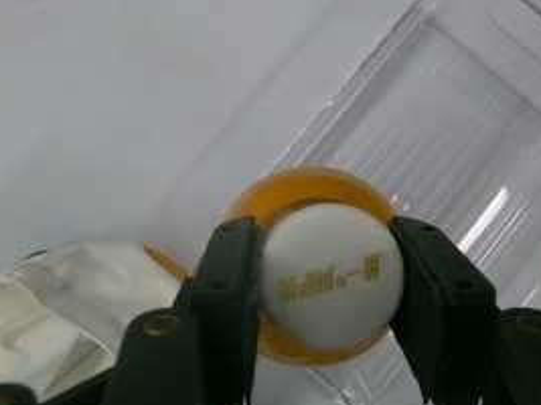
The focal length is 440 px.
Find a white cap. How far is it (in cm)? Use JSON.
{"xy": [331, 260], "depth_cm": 9.0}
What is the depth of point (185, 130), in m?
0.311
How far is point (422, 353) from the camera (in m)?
0.083
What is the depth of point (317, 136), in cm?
31.5
